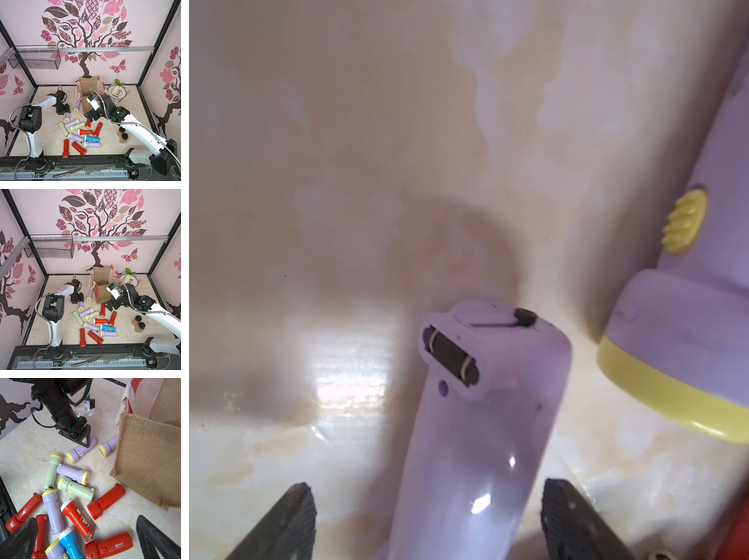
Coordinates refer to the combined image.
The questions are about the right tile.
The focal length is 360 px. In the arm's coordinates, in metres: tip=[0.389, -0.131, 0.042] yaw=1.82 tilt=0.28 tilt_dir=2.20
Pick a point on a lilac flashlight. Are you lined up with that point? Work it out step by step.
Lilac flashlight: at (485, 418)
Where the gripper would land: (424, 507)
Offset right in the picture ≈ 0.012 m
Offset up in the picture ≈ 0.030 m
Picture right, in the arm's axes = (cos(yaw), sin(yaw)) = (cos(1.82), sin(1.82)) = (-0.247, 0.969)
Picture up, in the arm's axes = (-sin(yaw), cos(yaw)) = (-0.969, -0.247)
Move = offset right * picture right + offset up * picture up = 0.012 * (-0.247, 0.969) + 0.030 * (-0.969, -0.247) = (-0.032, 0.004) m
New position = tip + move = (0.389, -0.131) + (-0.032, 0.004) = (0.357, -0.127) m
Length of the move = sqrt((-0.032)^2 + 0.004^2) = 0.032 m
Lined up (within 0.02 m)? 0.032 >= 0.02, so no
